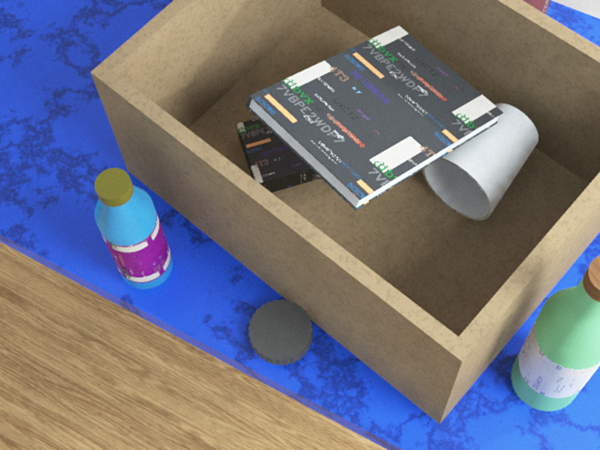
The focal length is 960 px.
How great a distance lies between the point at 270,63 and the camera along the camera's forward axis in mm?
1033

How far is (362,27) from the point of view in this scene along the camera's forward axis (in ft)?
3.41

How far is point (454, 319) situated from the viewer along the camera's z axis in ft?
2.93

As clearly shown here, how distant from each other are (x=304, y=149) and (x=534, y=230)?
26.6 centimetres

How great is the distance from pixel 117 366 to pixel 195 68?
105.3 centimetres

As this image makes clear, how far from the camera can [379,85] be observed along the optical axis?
87.5 centimetres

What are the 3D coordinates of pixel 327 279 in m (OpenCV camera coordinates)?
(0.022, 0.044, 0.782)

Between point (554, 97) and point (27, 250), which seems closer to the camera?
point (554, 97)

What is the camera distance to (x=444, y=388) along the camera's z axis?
774mm

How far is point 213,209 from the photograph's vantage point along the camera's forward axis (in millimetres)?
866

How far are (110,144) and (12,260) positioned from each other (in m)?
1.07

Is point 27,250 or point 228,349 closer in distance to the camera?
point 228,349

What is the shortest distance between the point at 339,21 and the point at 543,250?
42.3 cm

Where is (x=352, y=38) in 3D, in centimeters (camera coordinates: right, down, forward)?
(5.7, -20.2, 104.4)

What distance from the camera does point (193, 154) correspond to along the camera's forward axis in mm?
793

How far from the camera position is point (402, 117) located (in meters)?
0.85
